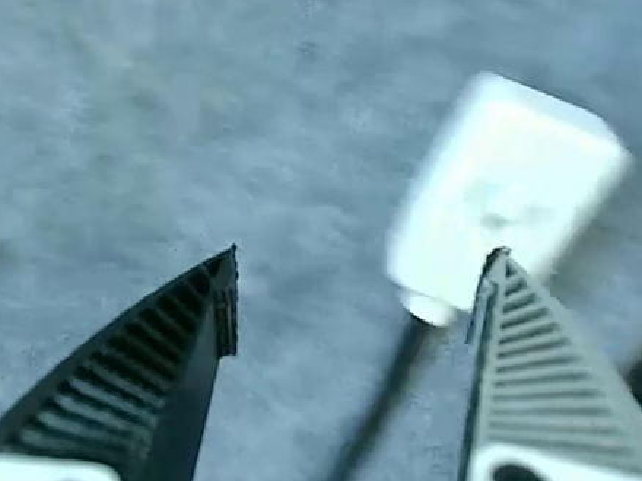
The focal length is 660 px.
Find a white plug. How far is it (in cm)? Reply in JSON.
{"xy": [524, 165], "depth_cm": 13.3}
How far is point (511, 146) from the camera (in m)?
0.13
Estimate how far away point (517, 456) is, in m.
0.08
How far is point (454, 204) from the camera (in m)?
0.14
